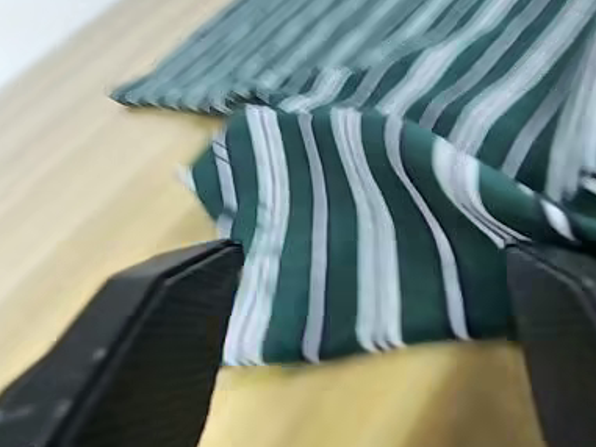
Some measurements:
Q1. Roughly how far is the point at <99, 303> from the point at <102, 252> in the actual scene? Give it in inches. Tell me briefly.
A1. Looks like 7.3 inches.

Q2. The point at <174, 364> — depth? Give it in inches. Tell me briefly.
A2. Around 3.0 inches.

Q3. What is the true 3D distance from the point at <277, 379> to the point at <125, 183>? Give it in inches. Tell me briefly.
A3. Close to 7.3 inches.

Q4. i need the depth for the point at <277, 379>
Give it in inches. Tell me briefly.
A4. About 5.6 inches.

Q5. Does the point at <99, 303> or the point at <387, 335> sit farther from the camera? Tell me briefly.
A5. It would be the point at <387, 335>.

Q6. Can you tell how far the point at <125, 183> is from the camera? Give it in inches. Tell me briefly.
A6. The camera is 11.3 inches from the point at <125, 183>.

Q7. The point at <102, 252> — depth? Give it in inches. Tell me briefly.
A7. That's 9.8 inches.

